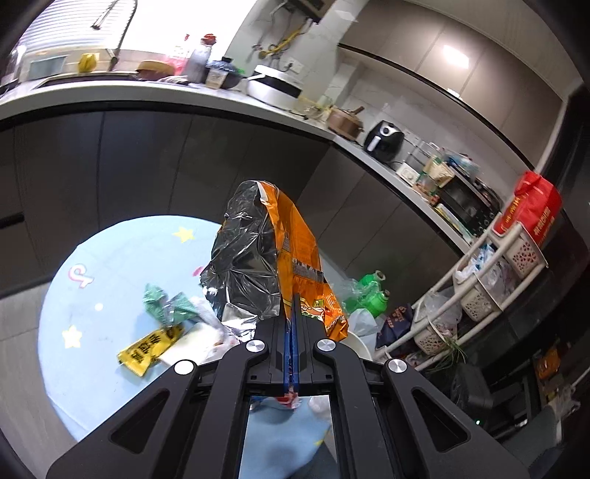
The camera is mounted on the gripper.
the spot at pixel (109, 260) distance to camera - 12.6 in
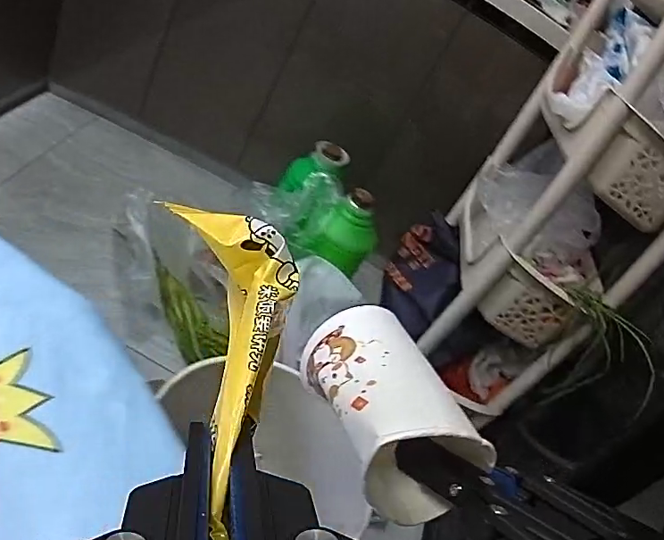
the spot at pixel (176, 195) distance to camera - 52.5 in
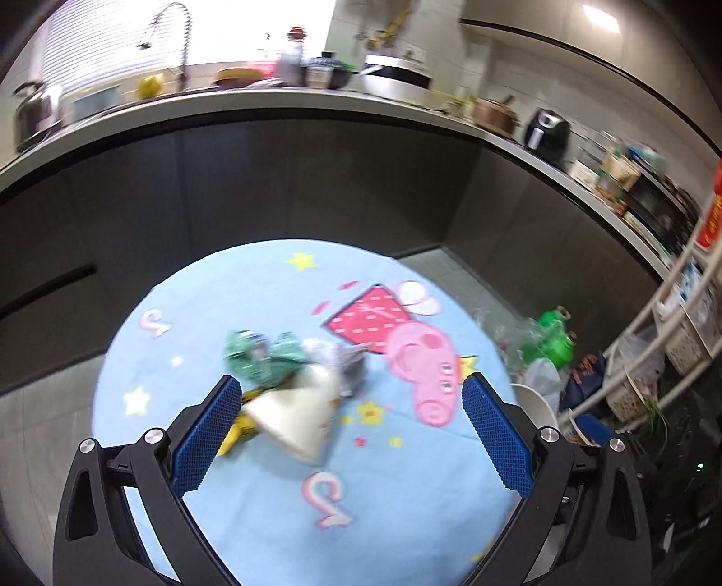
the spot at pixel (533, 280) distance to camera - 48.0 in
